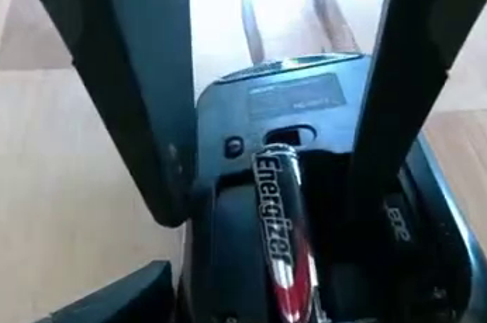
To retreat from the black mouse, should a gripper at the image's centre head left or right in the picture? Left.
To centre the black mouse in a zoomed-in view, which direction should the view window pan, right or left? Right.
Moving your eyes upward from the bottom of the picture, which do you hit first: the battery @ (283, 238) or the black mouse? The black mouse.
